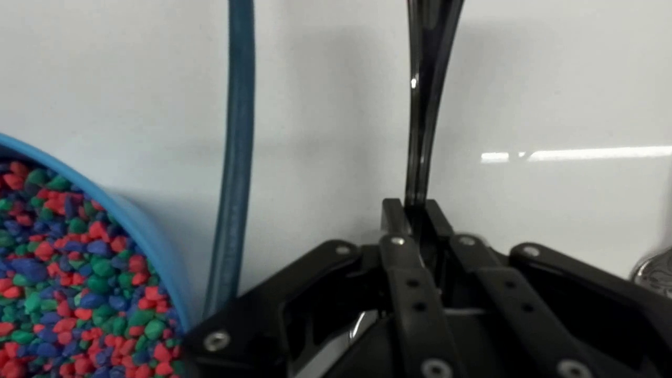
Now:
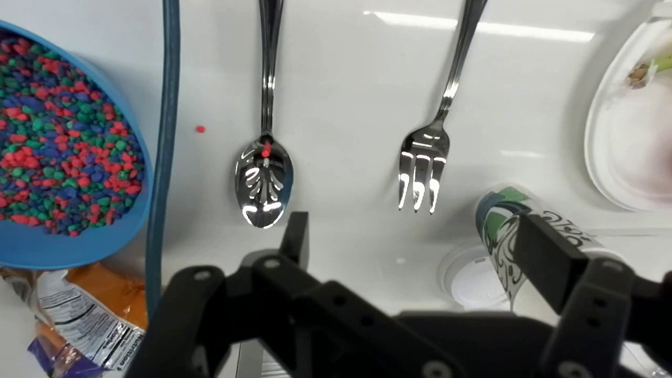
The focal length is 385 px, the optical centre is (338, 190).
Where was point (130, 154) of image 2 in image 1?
[168, 345]
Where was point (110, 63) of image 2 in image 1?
[156, 199]
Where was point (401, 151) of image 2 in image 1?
hidden
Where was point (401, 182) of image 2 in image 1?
hidden
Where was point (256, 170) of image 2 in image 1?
hidden
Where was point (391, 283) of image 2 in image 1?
out of view
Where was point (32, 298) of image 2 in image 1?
out of view
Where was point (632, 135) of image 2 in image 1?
out of view
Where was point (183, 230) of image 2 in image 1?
out of view
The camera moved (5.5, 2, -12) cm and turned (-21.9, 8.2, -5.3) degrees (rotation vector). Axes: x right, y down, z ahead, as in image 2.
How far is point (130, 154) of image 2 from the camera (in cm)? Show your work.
Same point in image 1: (168, 345)
Lens distortion: small
Corrected for the turn = (168, 345) rotated by (21.9, -8.2, 5.3) degrees = (105, 177)
Disparity in x = 105 − 130 = -25 px
Pixels from centre = 105 − 338 = -233 px
Depth = (focal length × move right − pixels from centre × move ahead) / disparity = (385 × 5.5 − (-233) × (-12)) / (-25) = (2117.5 − 2796) / (-25) = -678.5 / (-25) = 27.1 cm
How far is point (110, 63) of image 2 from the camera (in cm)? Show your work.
Same point in image 1: (156, 199)
Lens distortion: small
Corrected for the turn = (156, 199) rotated by (21.9, -8.2, 5.3) degrees = (71, 16)
Disparity in y = 16 − 63 = -47 px
Pixels from centre = 16 − 190 = -174 px
Depth = (focal length × move down − pixels from centre × move ahead) / disparity = (385 × 2 − (-174) × (-12)) / (-47) = (770 − 2088) / (-47) = -1318 / (-47) = 28.0 cm
